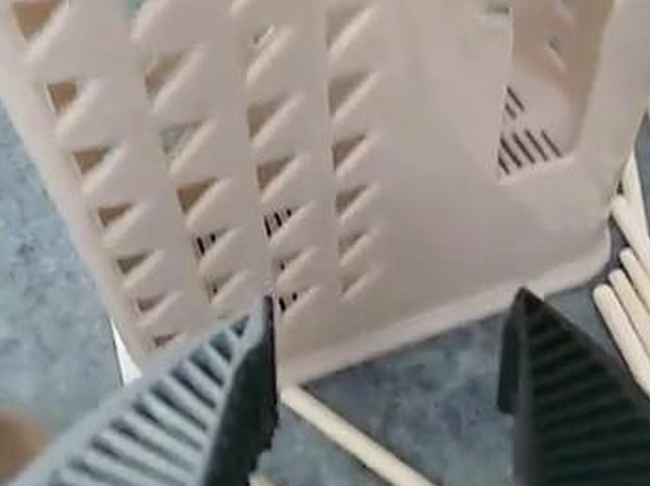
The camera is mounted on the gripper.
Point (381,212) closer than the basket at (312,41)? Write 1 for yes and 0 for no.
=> 0
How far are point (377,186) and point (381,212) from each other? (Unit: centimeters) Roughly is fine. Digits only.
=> 1
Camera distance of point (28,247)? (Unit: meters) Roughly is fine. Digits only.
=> 0.27
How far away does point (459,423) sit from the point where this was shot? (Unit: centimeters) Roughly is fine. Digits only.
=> 22
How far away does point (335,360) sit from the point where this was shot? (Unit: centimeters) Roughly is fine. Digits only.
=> 23
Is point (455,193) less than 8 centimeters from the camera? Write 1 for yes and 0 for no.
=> 0
